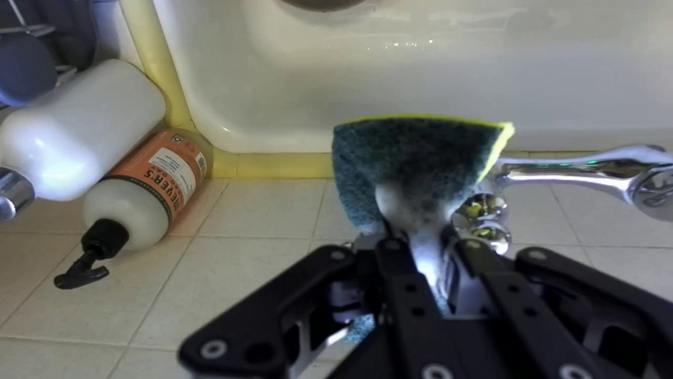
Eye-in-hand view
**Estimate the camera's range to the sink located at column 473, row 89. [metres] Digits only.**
0.447

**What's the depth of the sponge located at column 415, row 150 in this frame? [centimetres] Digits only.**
14.2

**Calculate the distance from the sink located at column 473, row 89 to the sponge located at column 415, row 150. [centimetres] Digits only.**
34.6

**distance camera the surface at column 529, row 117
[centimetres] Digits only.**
39.4

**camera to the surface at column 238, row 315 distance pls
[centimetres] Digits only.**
9.4

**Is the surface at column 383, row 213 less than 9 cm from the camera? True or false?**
False.

